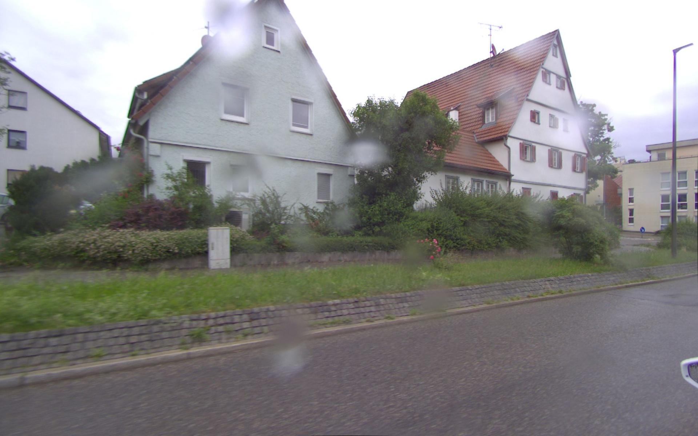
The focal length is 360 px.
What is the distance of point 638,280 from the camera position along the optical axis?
999 centimetres

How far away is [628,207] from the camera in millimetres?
52499

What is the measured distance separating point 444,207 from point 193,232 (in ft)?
28.1

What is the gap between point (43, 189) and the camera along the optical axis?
979 centimetres

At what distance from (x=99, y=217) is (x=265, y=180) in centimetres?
477

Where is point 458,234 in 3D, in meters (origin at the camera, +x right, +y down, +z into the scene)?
(3.92, 0.49, 13.07)

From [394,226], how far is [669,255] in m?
11.0

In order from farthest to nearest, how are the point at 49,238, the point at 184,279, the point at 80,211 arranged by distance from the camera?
the point at 80,211 → the point at 49,238 → the point at 184,279

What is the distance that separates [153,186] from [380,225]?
6965 millimetres

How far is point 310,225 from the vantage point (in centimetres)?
1165

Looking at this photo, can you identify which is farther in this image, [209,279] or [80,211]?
[80,211]

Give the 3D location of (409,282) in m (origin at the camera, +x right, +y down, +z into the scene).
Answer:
(1.04, 1.08, 6.48)

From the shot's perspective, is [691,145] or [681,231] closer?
[681,231]

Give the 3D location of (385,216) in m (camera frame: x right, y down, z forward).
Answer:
(1.16, -0.13, 12.31)

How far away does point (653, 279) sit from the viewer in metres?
10.2

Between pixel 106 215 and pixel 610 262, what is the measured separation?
46.0 ft

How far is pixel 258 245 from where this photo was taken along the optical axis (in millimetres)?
9592

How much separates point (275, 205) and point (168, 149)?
340 centimetres

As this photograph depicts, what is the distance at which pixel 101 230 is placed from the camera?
8475 mm

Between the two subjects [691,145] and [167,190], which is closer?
[167,190]

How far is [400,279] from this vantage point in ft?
21.7

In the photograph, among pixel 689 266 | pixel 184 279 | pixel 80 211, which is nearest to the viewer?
pixel 184 279

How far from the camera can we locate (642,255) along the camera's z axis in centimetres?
1296
